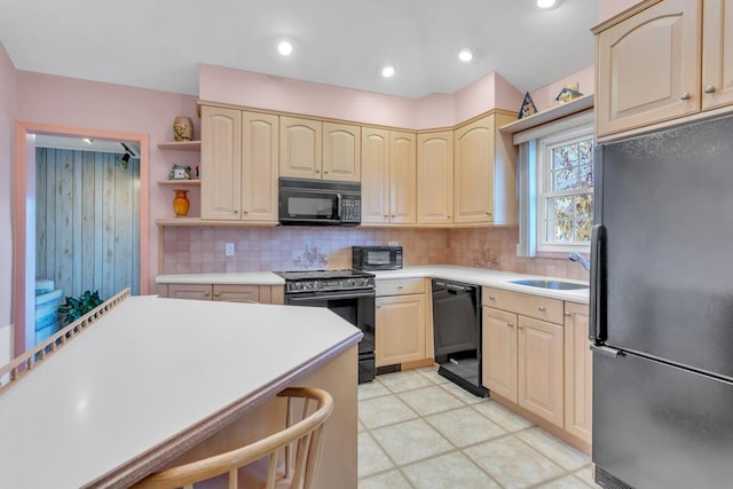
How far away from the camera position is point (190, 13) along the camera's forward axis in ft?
8.28

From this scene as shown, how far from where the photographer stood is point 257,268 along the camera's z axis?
3438 mm

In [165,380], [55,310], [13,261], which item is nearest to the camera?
[165,380]

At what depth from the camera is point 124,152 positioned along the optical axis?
4996 mm

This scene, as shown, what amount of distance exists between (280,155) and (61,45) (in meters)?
1.67

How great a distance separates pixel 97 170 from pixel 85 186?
0.26m

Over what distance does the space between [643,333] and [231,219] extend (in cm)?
276

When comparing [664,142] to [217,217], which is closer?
[664,142]

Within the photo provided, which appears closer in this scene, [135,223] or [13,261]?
[13,261]

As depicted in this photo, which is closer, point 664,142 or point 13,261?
point 664,142

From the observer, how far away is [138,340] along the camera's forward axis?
4.09ft

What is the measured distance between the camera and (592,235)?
1790 millimetres

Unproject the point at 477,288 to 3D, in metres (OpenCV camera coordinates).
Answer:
(0.83, 0.33, 2.83)

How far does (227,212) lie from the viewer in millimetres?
3018

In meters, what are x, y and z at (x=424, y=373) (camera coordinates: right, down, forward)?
(0.51, 1.14, 3.29)

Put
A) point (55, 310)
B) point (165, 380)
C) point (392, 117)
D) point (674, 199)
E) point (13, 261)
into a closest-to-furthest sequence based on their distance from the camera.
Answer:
1. point (165, 380)
2. point (674, 199)
3. point (13, 261)
4. point (392, 117)
5. point (55, 310)

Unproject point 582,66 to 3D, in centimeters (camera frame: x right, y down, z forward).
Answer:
(160, -131, 277)

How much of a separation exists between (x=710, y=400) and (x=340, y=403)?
1.39 m

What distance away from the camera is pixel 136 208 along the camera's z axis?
5.15 meters

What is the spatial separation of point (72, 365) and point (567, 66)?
3.39 meters

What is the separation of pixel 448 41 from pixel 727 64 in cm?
189

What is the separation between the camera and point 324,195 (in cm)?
328

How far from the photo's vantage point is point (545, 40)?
2.72 m
